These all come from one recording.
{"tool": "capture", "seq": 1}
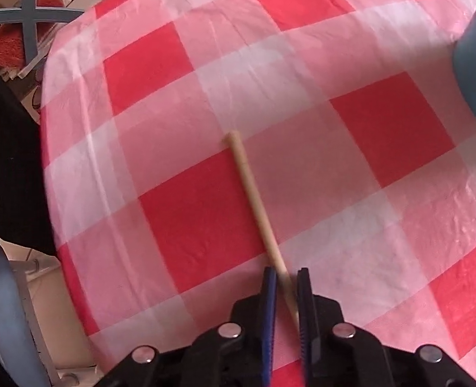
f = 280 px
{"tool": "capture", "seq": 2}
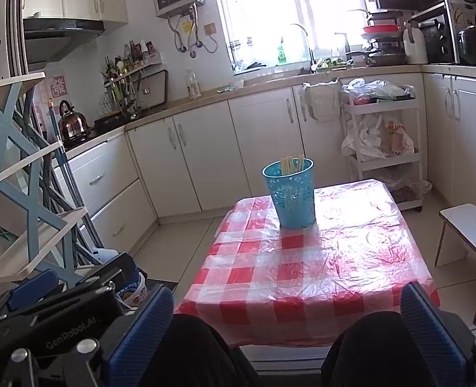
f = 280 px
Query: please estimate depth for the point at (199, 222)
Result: The estimated depth of the point at (199, 222) from the camera is 1.896 m.
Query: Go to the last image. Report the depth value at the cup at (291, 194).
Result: From where the picture was taken, the cup at (291, 194) is about 0.670 m away.
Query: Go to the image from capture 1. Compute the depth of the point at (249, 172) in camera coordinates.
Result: Judging by eye, the point at (249, 172) is 0.128 m from the camera.
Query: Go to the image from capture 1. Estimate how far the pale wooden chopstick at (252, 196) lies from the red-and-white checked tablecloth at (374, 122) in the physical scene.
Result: The direct distance between the red-and-white checked tablecloth at (374, 122) and the pale wooden chopstick at (252, 196) works out to 0.071 m.
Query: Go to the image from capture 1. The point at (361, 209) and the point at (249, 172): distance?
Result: The estimated distance from the point at (249, 172) to the point at (361, 209) is 0.054 m.
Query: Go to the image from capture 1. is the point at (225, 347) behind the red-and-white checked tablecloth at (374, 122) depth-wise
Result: Nope.
